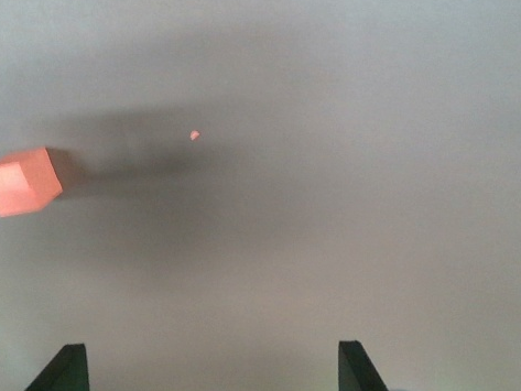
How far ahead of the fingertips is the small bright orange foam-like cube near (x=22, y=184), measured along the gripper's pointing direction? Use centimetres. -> 33.9 centimetres
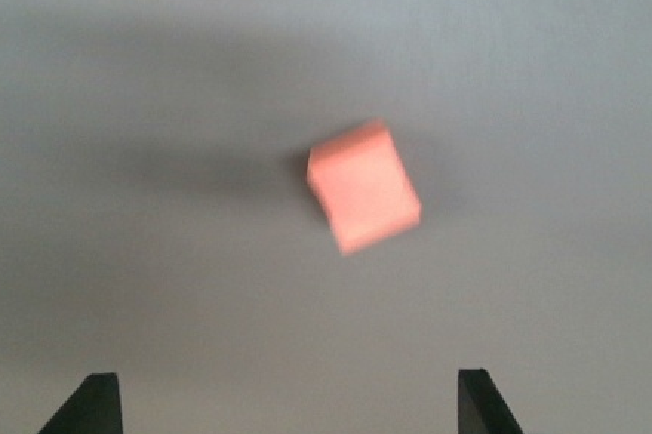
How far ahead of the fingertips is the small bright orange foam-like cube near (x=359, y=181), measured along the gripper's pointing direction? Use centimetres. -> 23.0 centimetres
